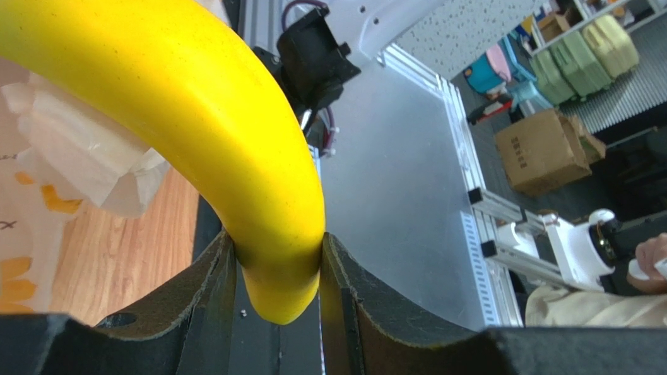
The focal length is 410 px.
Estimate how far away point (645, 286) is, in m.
0.830
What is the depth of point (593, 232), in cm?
85.5
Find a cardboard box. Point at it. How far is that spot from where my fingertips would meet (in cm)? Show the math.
Where the fingertips would meet: at (278, 245), depth ≈ 14.9 cm
Cardboard box: at (543, 154), depth ≈ 301.1 cm
Ahead = object depth − fingertip depth = 301.1 − 14.9 = 286.2 cm
Right of the fingertips ≈ 194.4 cm
Down from the fingertips ≈ -29.9 cm
Distance = √(ahead² + right² + down²) = √(286.2² + 194.4² + (-29.9)²) = 347.3 cm
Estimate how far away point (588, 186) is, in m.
4.128
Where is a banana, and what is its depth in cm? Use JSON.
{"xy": [88, 22], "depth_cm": 8.2}
